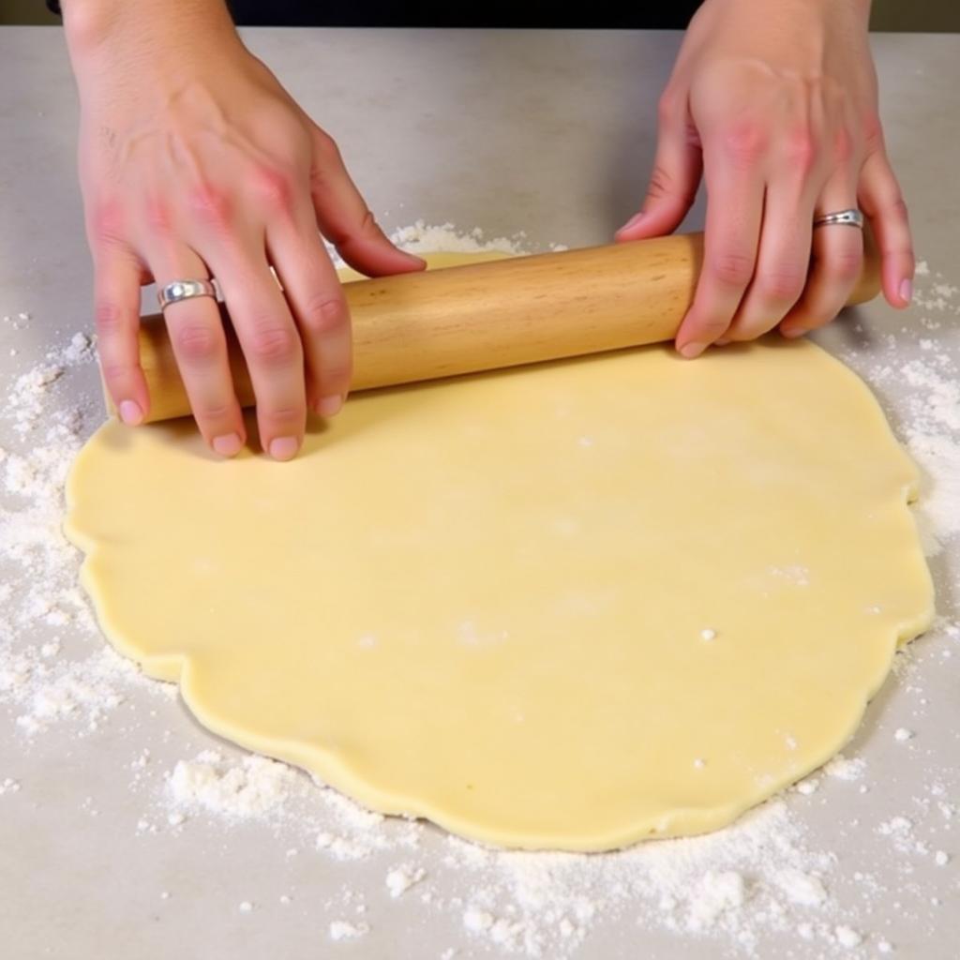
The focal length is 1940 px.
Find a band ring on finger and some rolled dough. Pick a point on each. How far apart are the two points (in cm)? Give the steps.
Band ring on finger: pixel (185, 291), depth ≈ 68.4 cm
Rolled dough: pixel (530, 591), depth ≈ 68.2 cm
Offset across the image ≈ 16.1 cm
Depth offset = 68.4 - 68.2 = 0.2 cm
Straight-line distance = √(offset across the image² + depth offset²) = √(16.1² + 0.2²) = 16.1 cm
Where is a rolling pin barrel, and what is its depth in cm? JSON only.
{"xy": [491, 315], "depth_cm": 75.1}
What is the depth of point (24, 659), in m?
0.68
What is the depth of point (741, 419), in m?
0.76
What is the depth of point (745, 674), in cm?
65.9
